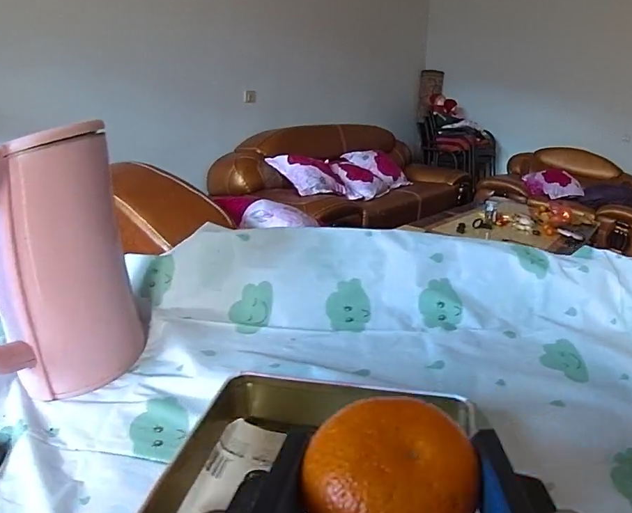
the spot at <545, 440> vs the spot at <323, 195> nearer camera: The spot at <545, 440>.
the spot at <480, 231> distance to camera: 1.90 m.
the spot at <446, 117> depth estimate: 4.17 m.
